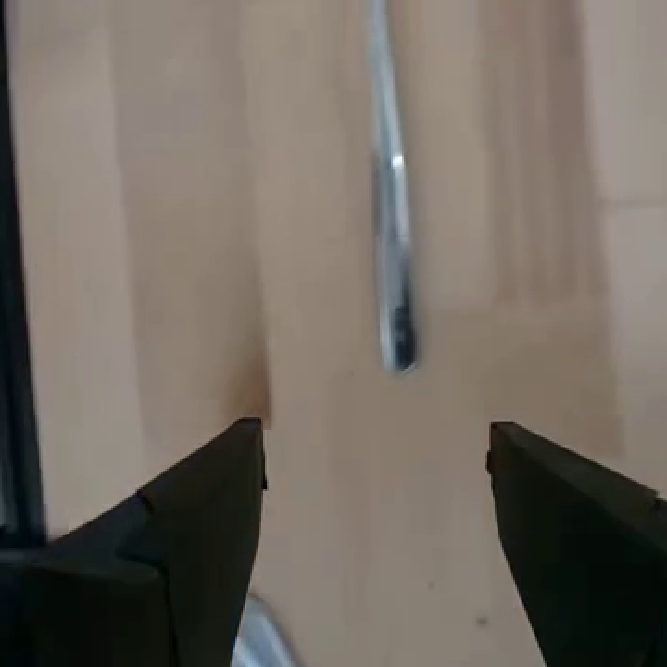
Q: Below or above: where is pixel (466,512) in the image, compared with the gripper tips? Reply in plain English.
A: In the image, pixel (466,512) is below the gripper tips.
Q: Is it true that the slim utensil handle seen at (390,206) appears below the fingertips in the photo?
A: No.
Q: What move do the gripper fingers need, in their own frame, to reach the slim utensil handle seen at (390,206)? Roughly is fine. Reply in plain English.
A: Approximately 1 cm to the right, 3 cm up and 7 cm forward.
